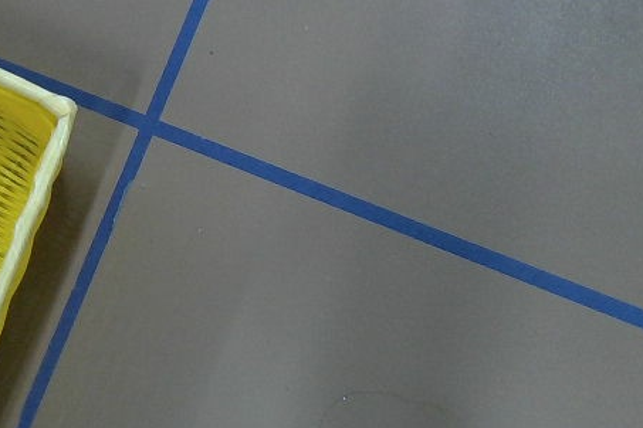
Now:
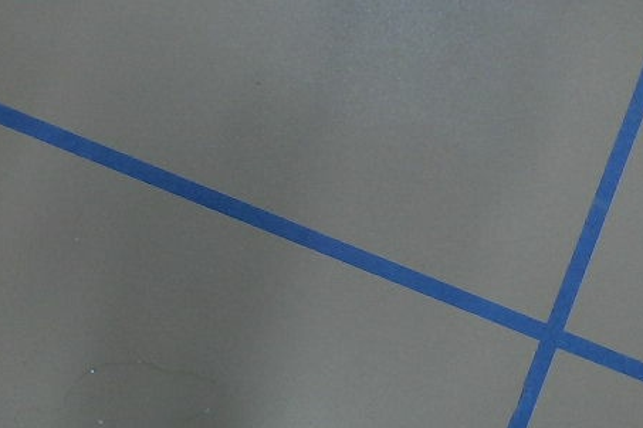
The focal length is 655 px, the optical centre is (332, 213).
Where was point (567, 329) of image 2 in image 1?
out of view
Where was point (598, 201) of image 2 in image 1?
out of view
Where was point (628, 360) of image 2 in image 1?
out of view
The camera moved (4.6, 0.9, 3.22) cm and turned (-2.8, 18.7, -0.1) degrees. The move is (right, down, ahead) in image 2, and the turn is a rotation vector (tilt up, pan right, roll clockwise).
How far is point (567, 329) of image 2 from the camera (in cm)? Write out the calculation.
In image 1: out of view, so can't triangulate
Depth ≈ 36.3 cm
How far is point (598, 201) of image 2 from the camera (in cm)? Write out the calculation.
In image 1: out of view, so can't triangulate
Depth ≈ 36.8 cm
